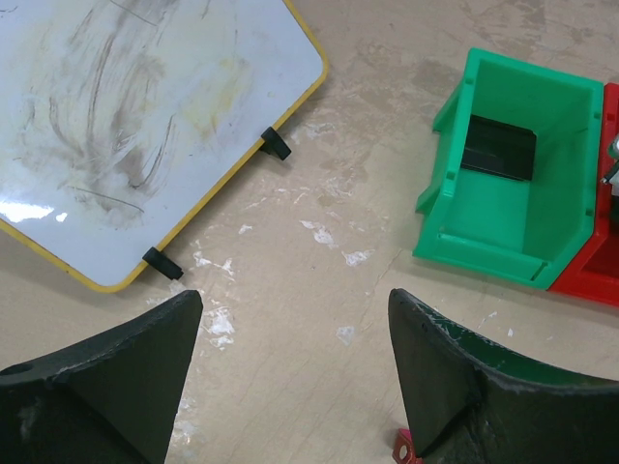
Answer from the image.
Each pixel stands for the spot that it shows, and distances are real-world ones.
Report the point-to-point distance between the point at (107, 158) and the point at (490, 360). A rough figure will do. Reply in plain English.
Roughly 12 inches in a straight line.
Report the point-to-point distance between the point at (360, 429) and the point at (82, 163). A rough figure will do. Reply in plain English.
Roughly 12 inches in a straight line.
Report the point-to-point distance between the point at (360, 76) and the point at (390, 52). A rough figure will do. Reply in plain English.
Roughly 2 inches in a straight line.
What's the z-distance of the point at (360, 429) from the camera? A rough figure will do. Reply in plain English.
Maybe 12 inches.
